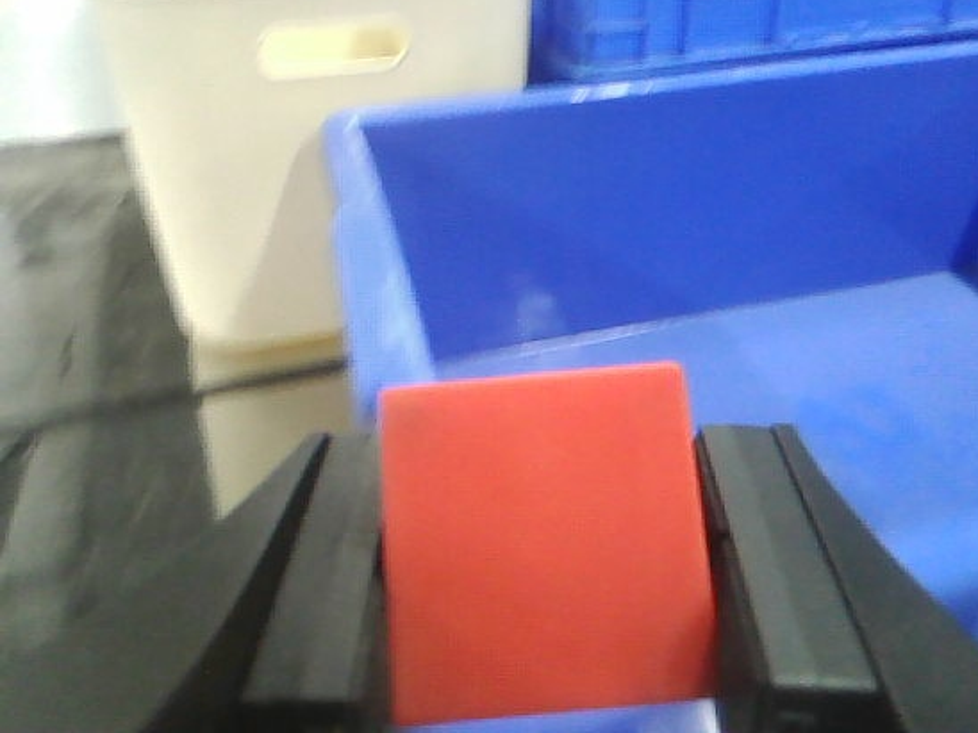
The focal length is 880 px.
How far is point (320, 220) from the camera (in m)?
0.53
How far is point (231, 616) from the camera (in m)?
0.07
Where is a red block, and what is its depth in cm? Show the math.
Position in the image: (548, 589)
Edge pixels: (385, 557), (701, 529)
Apparent size = sqrt((701 - 385)^2 + (557 - 529)^2) = 317 px
Physical size: about 3.3 cm
Distance = focal length * physical size / apparent size = 880 * 3.3 / 317 = 9.2 cm
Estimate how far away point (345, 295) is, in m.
0.31
